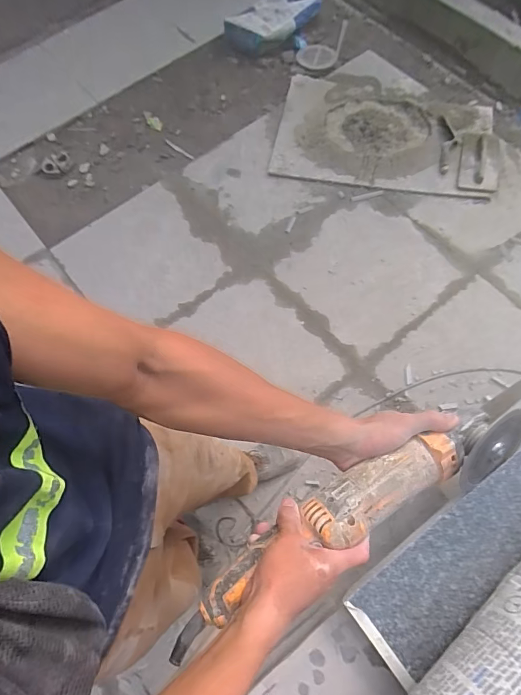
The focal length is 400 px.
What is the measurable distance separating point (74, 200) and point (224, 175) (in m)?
0.674

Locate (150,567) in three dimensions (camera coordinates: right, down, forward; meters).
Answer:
(-0.155, 0.313, 0.545)

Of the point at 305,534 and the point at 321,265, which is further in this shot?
the point at 321,265

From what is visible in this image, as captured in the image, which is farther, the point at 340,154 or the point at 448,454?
the point at 340,154

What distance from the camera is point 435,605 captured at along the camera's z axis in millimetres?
393

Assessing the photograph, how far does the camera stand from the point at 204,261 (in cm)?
157.0

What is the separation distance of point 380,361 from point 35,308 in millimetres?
1228

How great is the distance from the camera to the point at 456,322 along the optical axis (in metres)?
1.357

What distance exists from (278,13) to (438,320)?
1460 millimetres

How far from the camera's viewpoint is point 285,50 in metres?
1.862

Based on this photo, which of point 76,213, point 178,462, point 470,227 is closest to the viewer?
point 178,462

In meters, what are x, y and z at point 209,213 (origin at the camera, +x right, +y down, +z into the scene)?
(-0.194, -0.513, 1.659)

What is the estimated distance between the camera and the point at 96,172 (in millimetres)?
1890

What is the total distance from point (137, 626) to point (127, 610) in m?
0.038

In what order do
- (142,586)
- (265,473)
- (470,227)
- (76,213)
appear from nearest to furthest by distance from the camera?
(142,586) → (265,473) → (470,227) → (76,213)

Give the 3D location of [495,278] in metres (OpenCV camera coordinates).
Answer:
(0.827, -0.232, 1.405)

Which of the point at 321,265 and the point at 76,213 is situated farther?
the point at 76,213

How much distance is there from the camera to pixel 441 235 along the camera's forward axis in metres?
1.486

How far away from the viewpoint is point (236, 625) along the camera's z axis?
1.035 ft

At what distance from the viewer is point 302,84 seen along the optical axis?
1727 mm

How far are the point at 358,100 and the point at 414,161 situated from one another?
1.183 ft

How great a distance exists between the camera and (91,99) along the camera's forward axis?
2113 mm

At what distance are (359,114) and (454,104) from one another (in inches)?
15.28
